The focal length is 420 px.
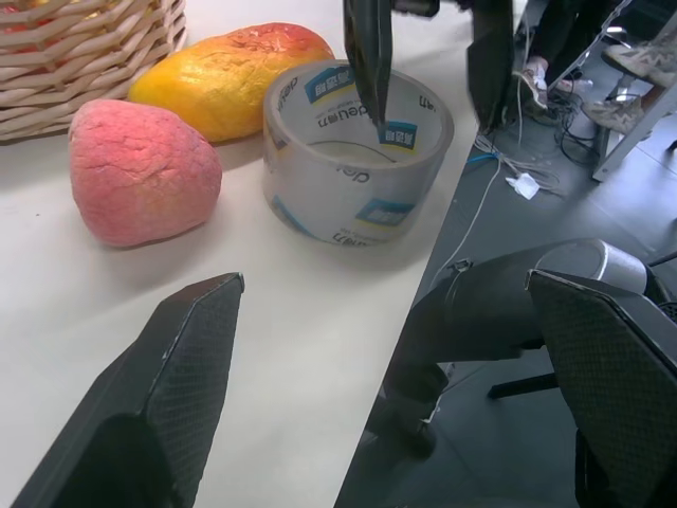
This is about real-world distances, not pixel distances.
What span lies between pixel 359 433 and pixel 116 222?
13.0 cm

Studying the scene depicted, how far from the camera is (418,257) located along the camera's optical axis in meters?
0.223

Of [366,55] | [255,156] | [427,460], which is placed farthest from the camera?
[427,460]

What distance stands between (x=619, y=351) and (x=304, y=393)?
12.8cm

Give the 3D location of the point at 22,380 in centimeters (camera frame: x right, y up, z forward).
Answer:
(-12.1, -4.9, 16.1)

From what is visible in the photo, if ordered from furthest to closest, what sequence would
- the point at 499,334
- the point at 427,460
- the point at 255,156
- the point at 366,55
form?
the point at 427,460 > the point at 499,334 > the point at 255,156 > the point at 366,55

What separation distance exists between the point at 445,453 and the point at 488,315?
0.672m

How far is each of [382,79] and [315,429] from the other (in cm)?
14.5

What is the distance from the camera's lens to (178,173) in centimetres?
17.1

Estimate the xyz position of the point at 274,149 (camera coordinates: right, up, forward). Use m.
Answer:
(-0.028, 0.048, 0.190)

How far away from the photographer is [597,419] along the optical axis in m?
0.075

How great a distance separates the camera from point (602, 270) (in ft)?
1.046

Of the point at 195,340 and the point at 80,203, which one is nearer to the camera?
the point at 195,340

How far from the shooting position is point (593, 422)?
7.6 cm

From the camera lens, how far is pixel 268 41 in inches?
9.55

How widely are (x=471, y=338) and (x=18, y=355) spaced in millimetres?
363

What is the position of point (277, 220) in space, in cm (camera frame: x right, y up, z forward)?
(-3.1, 1.8, 22.6)

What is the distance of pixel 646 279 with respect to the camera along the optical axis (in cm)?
34.0

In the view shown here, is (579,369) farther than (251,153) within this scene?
No

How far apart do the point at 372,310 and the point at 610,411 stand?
13.4 cm

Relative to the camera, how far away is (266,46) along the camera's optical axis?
0.789 feet

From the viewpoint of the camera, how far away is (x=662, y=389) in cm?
6.0
